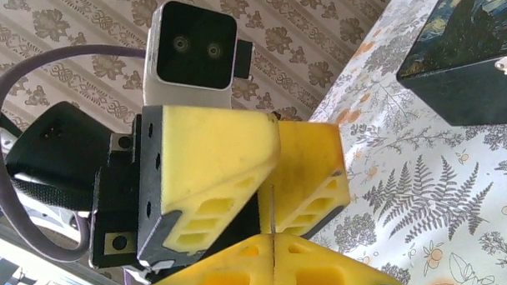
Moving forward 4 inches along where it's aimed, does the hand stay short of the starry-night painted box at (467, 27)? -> Yes
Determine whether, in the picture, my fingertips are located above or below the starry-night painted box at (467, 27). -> Below
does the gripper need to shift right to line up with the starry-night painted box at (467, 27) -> Yes
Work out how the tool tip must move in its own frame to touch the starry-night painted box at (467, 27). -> 7.0 inches right, 1.2 inches up, 9.0 inches forward
